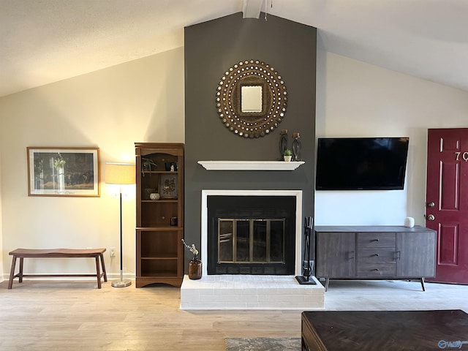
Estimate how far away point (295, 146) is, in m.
4.01
